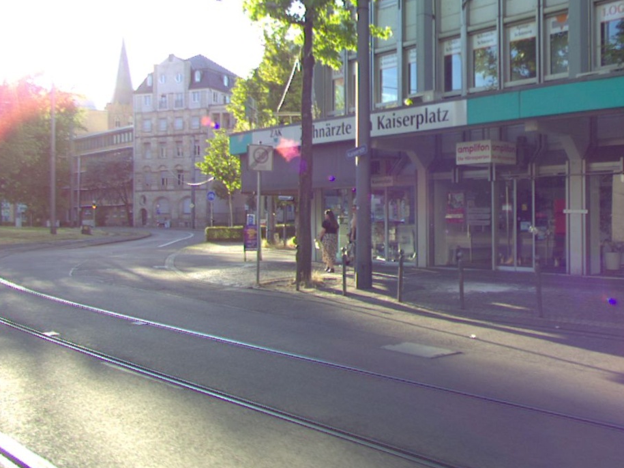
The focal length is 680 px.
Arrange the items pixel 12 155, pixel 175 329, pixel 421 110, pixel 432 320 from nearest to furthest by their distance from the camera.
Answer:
pixel 175 329 < pixel 432 320 < pixel 421 110 < pixel 12 155

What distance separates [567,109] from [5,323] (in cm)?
1060

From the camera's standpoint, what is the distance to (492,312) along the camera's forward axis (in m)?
12.4

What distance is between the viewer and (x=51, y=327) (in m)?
11.7

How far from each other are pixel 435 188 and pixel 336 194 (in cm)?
268

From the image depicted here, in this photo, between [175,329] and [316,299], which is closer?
[175,329]

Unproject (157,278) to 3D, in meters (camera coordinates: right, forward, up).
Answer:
(-5.14, 24.31, -1.46)

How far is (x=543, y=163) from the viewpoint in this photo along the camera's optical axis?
1584 centimetres

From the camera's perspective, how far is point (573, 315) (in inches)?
447

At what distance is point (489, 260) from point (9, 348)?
526 inches

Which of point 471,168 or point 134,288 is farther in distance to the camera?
point 134,288

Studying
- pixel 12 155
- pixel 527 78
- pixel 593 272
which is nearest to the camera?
pixel 593 272

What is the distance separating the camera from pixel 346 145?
673 inches

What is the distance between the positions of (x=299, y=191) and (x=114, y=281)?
23.9ft

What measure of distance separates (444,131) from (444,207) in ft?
14.1

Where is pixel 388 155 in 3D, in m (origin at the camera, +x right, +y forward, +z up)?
(1.99, 17.33, 1.95)

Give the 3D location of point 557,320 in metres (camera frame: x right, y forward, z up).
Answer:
(4.13, 11.04, -1.42)

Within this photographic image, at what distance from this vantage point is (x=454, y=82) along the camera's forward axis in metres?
20.9

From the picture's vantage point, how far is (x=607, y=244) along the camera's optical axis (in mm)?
14924

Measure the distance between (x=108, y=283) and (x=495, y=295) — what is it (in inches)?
485

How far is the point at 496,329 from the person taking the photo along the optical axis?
420 inches

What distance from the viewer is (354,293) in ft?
51.7

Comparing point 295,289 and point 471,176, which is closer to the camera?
point 471,176
